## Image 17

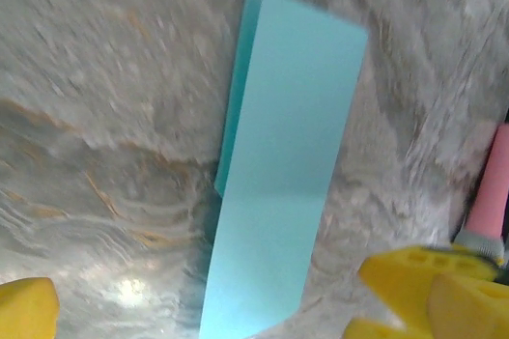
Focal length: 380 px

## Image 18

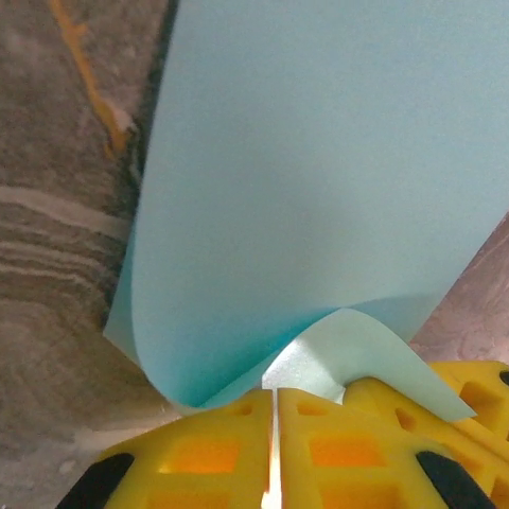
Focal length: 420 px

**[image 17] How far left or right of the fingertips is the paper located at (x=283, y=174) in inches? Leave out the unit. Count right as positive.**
1.0

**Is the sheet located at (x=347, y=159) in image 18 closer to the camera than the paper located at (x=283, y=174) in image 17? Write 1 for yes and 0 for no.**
1

